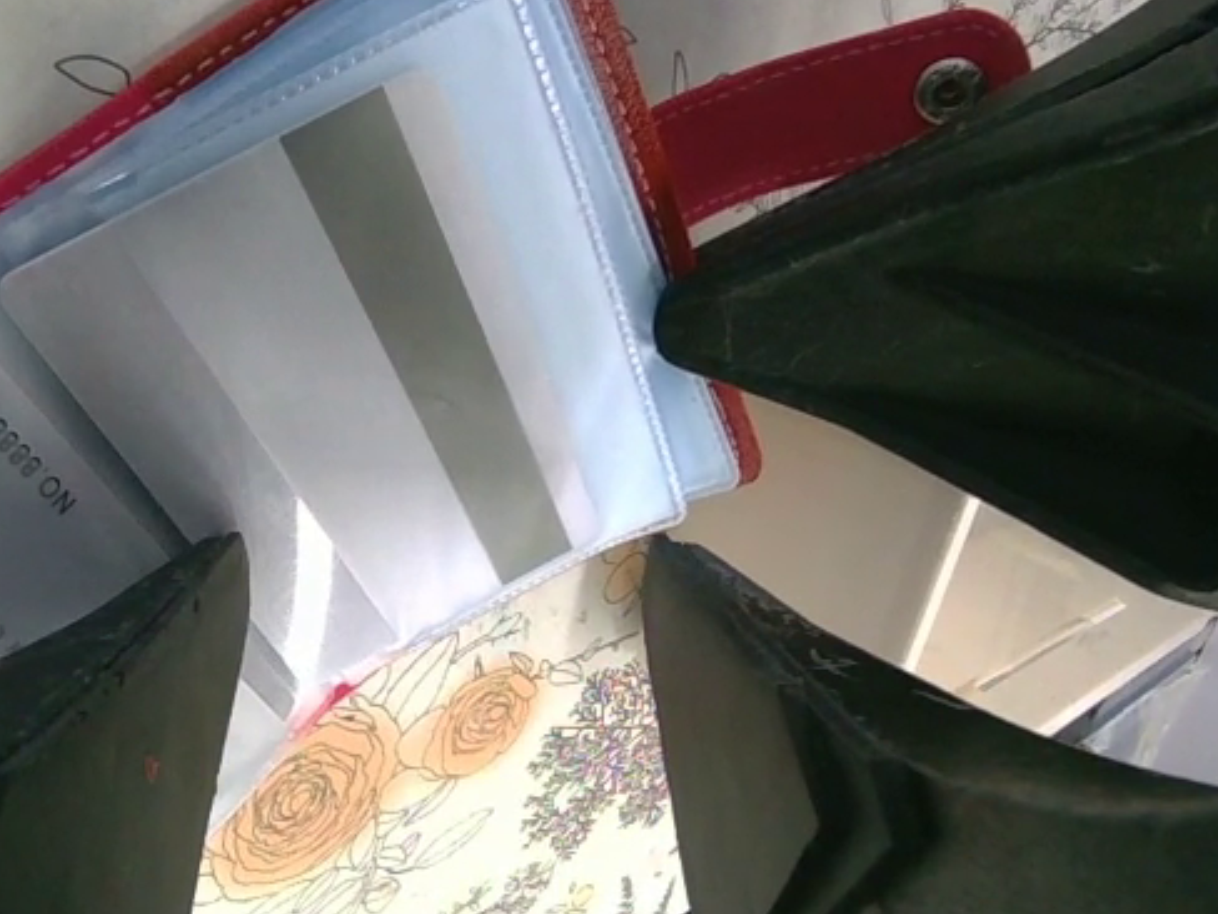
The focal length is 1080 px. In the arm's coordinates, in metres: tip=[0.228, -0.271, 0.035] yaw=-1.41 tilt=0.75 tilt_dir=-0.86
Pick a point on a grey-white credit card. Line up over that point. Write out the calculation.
Grey-white credit card: pixel (285, 330)
Where the gripper would land: (404, 531)
Gap right in the picture ≈ -0.014 m
Gap up in the picture ≈ 0.034 m
Picture right, in the arm's axes = (cos(yaw), sin(yaw)) = (cos(-1.41), sin(-1.41)) = (0.160, -0.987)
Picture up, in the arm's axes = (-sin(yaw), cos(yaw)) = (0.987, 0.160)
Move = gap right × picture right + gap up × picture up = -0.014 × (0.160, -0.987) + 0.034 × (0.987, 0.160) = (0.031, 0.019) m
Goal = tip + move = (0.228, -0.271) + (0.031, 0.019) = (0.259, -0.252) m
Distance to move = √(0.031² + 0.019²) = 0.036 m
Lined up before the move (within 0.02 m)? 0.036 ≥ 0.02, so no
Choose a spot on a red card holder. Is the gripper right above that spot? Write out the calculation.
Red card holder: pixel (799, 118)
Where the gripper would land: (404, 531)
Gap right in the picture ≈ 0.061 m
Gap up in the picture ≈ 0.053 m
Picture right, in the arm's axes = (cos(yaw), sin(yaw)) = (cos(-1.41), sin(-1.41)) = (0.160, -0.987)
Picture up, in the arm's axes = (-sin(yaw), cos(yaw)) = (0.987, 0.160)
Move = gap right × picture right + gap up × picture up = 0.061 × (0.160, -0.987) + 0.053 × (0.987, 0.160) = (0.062, -0.052) m
Goal = tip + move = (0.228, -0.271) + (0.062, -0.052) = (0.290, -0.323) m
Distance to move = √(0.062² + (-0.052)²) = 0.081 m
Lined up (within 0.02 m)? 0.081 ≥ 0.02, so no
